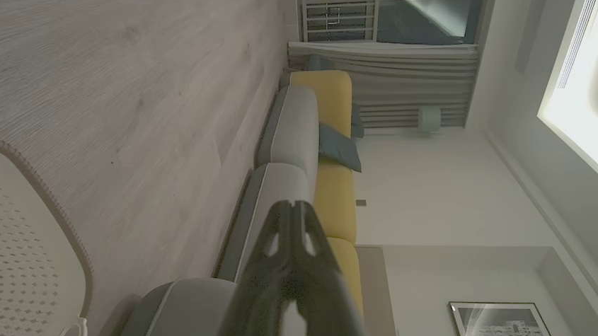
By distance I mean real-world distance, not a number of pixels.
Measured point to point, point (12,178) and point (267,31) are 2.6 metres apart.
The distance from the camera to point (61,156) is 0.6 metres.
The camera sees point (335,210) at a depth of 2.6 metres.
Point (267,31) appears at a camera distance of 2.8 metres.
